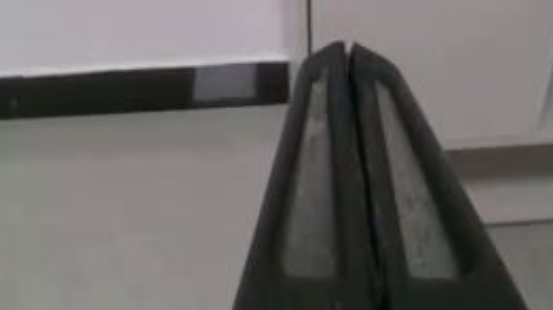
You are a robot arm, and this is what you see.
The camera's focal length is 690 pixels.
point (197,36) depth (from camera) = 808 millimetres
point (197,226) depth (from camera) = 747 millimetres
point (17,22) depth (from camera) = 783 millimetres
